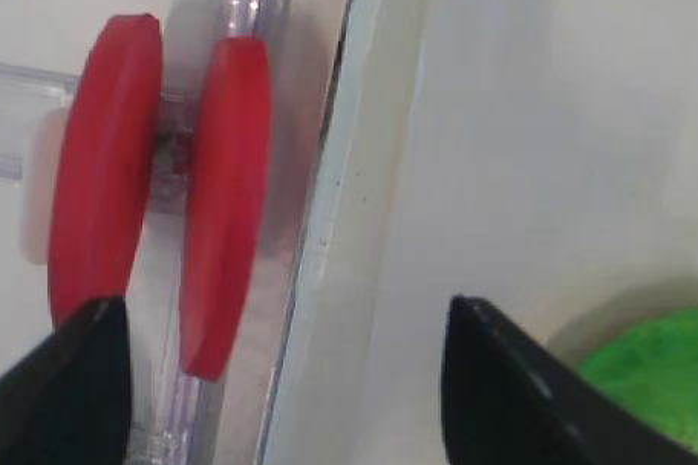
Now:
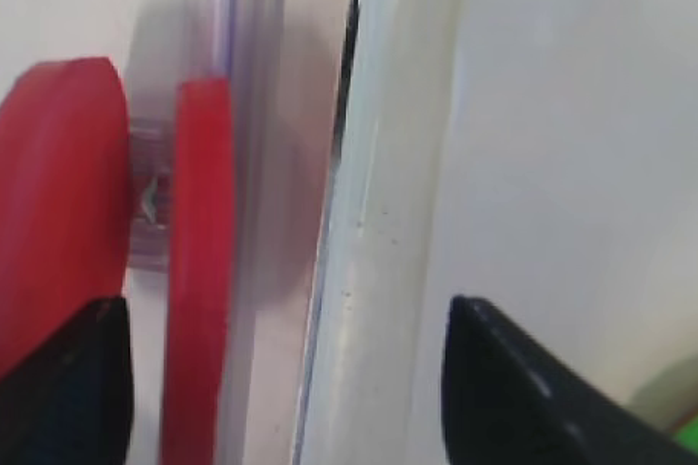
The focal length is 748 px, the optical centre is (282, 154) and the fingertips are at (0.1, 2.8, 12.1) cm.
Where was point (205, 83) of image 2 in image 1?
[247, 42]
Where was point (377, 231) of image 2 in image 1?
[351, 190]
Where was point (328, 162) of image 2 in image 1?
[318, 135]
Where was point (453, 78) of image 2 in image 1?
[419, 72]
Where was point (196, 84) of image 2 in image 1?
[238, 42]
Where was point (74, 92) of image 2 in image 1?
[141, 45]
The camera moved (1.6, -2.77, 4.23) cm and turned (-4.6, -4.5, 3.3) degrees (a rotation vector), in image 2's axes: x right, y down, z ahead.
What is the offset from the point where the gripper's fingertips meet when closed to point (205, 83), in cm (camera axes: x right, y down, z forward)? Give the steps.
Same point in image 1: (247, 42)
Lens distortion: small
Corrected for the turn = (247, 42) rotated by (4.6, 4.5, -3.3) degrees = (297, -20)
Shift in y = -20 - 83 = -103 px
Pixels from centre = -20 - 154 = -174 px
Depth = (focal length * move down - pixels from centre * move ahead) / shift = (748 * (-2.77) - (-174) * 4.23) / (-103) = (-2071.96 - (-736.02)) / (-103) = -1335.94 / (-103) = 13.0 cm
Right of the camera = (x - centre x) * depth / focal length = (205 - 282) * 13.0 / 748 = -1.3 cm
Down from the camera = (y - centre y) * depth / focal length = (83 - 154) * 13.0 / 748 = -1.2 cm
From the fingertips = (right, down, depth) - fingertips = (-1.3, -1.2, 13.0) - (0.1, 2.8, 12.1) = (-1.4, -4.0, 0.9) cm
Would the fingertips close on that exact spot? no
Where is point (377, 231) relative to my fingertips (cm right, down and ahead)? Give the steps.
Same point in image 1: (351, 190)
Lens distortion: small
Corrected for the turn = (351, 190) rotated by (4.6, 4.5, -3.3) degrees = (411, 124)
Shift in y = 124 - 231 = -107 px
Pixels from centre = 124 - 154 = -30 px
Depth = (focal length * move down - pixels from centre * move ahead) / shift = (748 * (-2.77) - (-30) * 4.23) / (-107) = (-2071.96 - (-126.9)) / (-107) = -1945.06 / (-107) = 18.2 cm
Right of the camera = (x - centre x) * depth / focal length = (377 - 282) * 18.2 / 748 = 2.3 cm
Down from the camera = (y - centre y) * depth / focal length = (231 - 154) * 18.2 / 748 = 1.9 cm
From the fingertips = (right, down, depth) - fingertips = (2.3, 1.9, 18.2) - (0.1, 2.8, 12.1) = (2.2, -0.9, 6.1) cm
Would the fingertips close on that exact spot? no
